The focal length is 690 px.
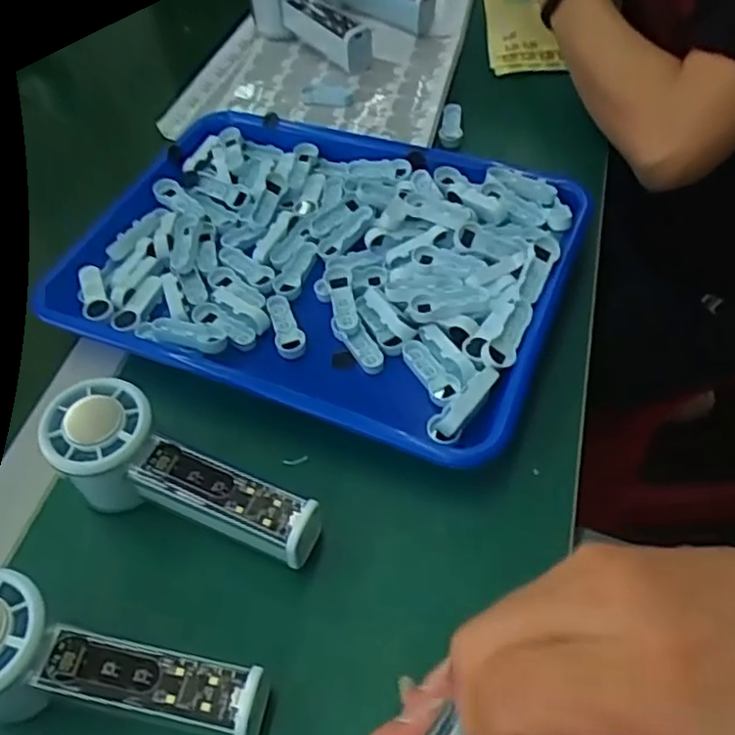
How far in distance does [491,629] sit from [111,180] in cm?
86.7

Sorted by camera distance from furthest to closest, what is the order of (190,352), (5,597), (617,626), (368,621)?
(190,352) → (368,621) → (5,597) → (617,626)

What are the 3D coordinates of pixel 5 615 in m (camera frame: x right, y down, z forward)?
(-0.158, 0.108, 0.299)

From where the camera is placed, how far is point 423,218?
469mm

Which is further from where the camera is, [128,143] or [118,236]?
[128,143]

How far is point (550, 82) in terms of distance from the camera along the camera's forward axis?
62.3 cm

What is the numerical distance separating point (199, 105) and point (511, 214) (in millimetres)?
295

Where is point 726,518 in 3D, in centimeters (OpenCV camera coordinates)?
(54.4, 22.8, 103.9)

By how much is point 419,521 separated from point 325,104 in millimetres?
359

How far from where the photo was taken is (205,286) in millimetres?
470

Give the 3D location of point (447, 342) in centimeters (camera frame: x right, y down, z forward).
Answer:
(4.9, -1.5, 42.5)

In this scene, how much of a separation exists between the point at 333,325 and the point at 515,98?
12.55 inches

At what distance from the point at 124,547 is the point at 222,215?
0.807 ft

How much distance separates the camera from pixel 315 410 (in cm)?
39.1

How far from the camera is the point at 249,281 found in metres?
0.472

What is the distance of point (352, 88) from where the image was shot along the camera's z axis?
58.1 centimetres

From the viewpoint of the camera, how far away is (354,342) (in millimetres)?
440

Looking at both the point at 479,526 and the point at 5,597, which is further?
the point at 479,526

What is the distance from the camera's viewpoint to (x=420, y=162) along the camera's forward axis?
1.656 ft

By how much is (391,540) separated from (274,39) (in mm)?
462

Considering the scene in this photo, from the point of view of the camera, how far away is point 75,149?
858 mm

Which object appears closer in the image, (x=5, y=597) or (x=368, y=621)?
(x=5, y=597)

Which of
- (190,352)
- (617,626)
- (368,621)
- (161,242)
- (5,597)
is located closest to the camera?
(617,626)
